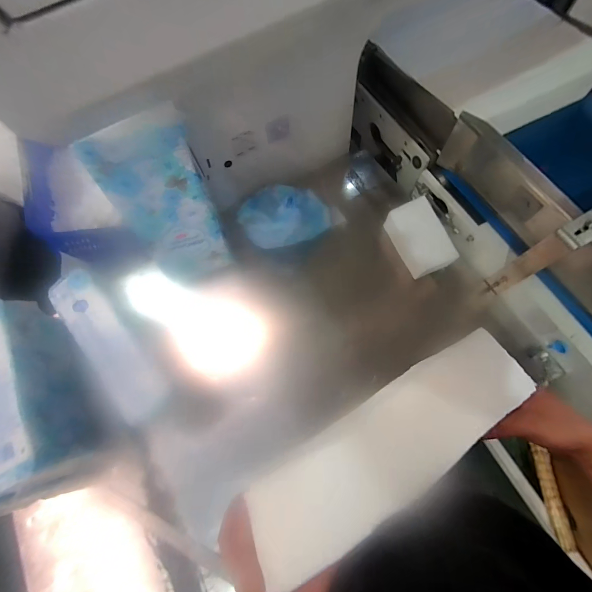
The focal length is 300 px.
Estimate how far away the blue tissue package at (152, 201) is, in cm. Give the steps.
Edge pixels: (128, 117), (192, 278)
Real size ≈ 33.6 cm
Size in pixels = √((192 − 128)² + (278 − 117)²) = 173 px
Distance = focal length × real size / size in pixels = 300 × 33.6 / 173 = 58.3 cm
